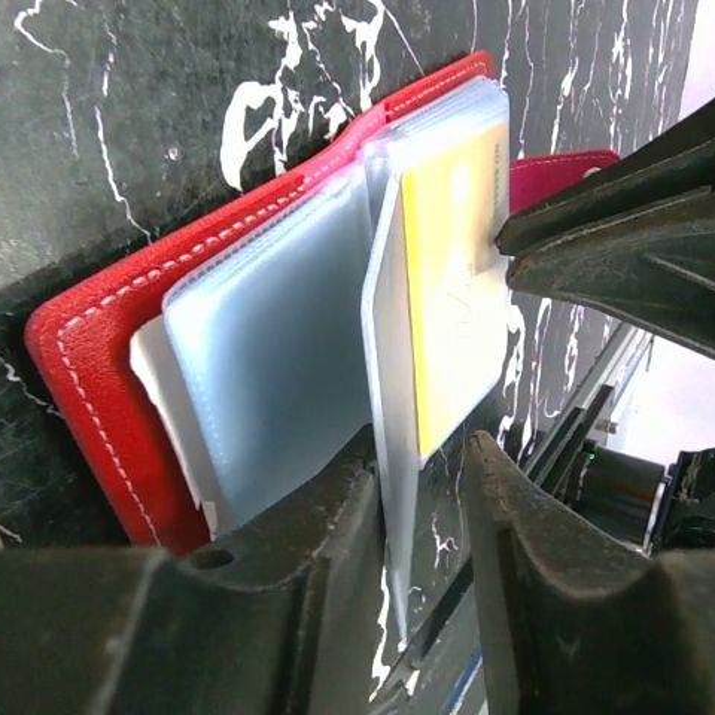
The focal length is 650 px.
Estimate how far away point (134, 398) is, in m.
0.102
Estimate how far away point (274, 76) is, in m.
0.124
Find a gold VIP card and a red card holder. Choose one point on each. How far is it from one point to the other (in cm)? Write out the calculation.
Gold VIP card: at (453, 185), depth ~ 16.6 cm
Red card holder: at (81, 328), depth ~ 9.1 cm
Gap in the image plane ~ 6.9 cm
Depth gap = 16.6 - 9.1 = 7.5 cm
Straight-line distance = sqrt(gap in the image plane**2 + depth gap**2) = sqrt(6.9**2 + 7.5**2) = 10.2 cm
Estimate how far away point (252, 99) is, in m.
0.121
